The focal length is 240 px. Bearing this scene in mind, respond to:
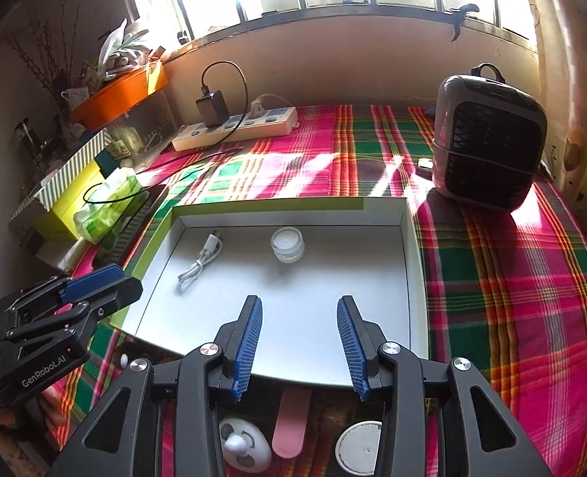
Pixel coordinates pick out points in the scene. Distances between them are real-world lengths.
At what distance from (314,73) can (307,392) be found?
21.00 inches

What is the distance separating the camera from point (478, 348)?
0.413 feet

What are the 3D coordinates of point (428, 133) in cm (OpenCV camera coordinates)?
(21.2, -16.7, 31.8)

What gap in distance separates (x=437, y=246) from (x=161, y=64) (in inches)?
25.83

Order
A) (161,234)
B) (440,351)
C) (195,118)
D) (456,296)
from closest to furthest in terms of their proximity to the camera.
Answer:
1. (440,351)
2. (456,296)
3. (161,234)
4. (195,118)

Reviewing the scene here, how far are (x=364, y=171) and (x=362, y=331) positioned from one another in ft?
0.745

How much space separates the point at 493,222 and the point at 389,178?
12.9 centimetres

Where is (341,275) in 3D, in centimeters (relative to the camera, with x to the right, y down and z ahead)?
(3.8, 2.9, 19.1)

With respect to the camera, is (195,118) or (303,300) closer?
(303,300)

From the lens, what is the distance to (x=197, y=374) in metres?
0.064

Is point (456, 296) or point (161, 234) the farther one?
point (161, 234)

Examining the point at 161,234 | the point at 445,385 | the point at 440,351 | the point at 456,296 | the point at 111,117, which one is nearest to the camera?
the point at 445,385

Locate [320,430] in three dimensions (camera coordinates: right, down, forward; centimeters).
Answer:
(1.5, 10.8, 10.5)

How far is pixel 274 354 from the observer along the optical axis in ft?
0.525

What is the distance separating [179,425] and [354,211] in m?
0.196

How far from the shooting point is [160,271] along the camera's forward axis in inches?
8.91

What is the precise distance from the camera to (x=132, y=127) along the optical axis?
1.402ft

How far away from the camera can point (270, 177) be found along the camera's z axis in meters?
0.300

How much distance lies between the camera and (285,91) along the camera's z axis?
470mm

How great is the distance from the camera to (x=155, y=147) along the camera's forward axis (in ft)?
1.641

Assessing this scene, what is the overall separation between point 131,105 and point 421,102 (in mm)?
610

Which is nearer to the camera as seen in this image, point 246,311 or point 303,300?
point 246,311

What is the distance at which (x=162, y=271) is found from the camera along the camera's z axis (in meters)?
0.230
